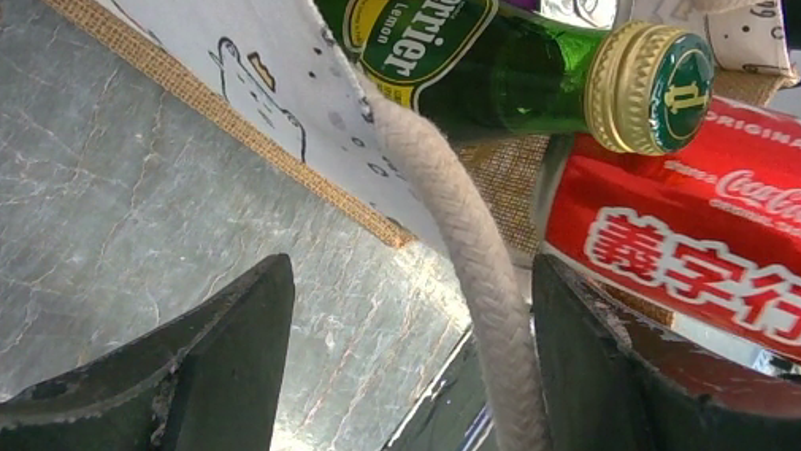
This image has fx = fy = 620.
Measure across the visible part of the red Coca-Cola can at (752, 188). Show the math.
Real span ≈ 6.0 cm
Opposite edges: (714, 327), (773, 112)
Span in the image = sqrt((773 - 714)^2 + (327 - 112)^2) = 223 px
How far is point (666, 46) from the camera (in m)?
0.121
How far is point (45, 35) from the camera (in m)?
0.212
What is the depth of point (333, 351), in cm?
32.6
